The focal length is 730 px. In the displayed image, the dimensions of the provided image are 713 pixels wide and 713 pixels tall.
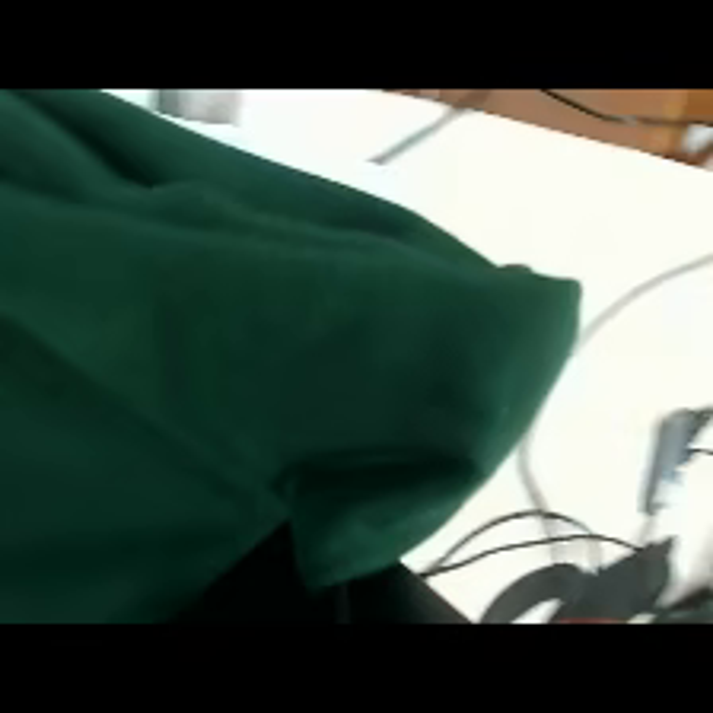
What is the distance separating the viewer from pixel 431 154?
17.10 inches
